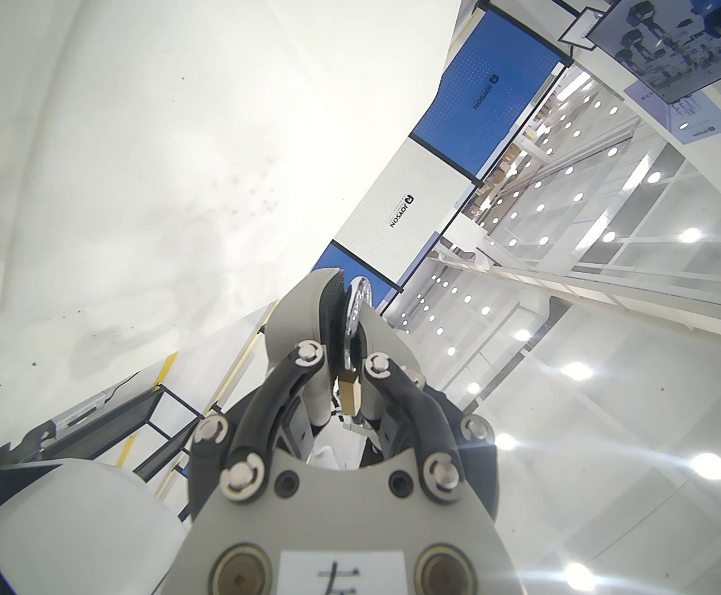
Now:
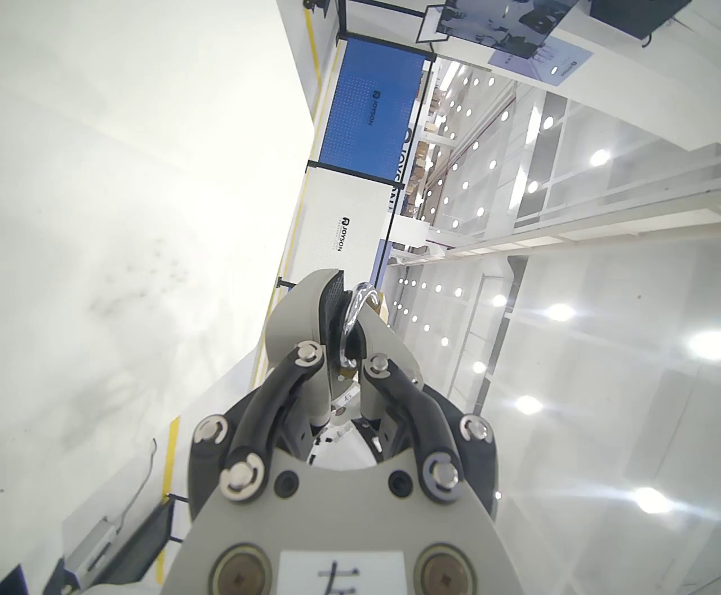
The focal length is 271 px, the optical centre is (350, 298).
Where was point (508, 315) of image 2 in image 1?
[525, 352]
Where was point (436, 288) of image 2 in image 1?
[465, 298]
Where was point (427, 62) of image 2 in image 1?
[560, 65]
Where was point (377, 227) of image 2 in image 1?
[437, 218]
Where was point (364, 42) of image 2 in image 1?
[503, 20]
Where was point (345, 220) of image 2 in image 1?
[408, 197]
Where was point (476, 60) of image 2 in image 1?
[613, 82]
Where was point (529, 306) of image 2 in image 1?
[549, 353]
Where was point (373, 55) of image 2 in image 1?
[506, 36]
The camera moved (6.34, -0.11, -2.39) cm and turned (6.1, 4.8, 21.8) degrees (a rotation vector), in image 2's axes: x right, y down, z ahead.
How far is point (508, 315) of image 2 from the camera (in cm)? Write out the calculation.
In image 1: (525, 352)
Lens distortion: small
With the camera's turn undone = (525, 352) rotated by (-6.1, -4.8, -21.8) degrees = (509, 315)
Disparity in x = 509 - 508 = 1 px, too small to triangulate
Estimated depth: about 873.2 cm
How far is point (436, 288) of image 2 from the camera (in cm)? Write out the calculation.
In image 1: (465, 298)
Lens distortion: small
With the camera's turn undone = (465, 298) rotated by (-6.1, -4.8, -21.8) degrees = (437, 289)
Disparity in x = 437 - 436 = 1 px, too small to triangulate
Estimated depth: about 1150.6 cm
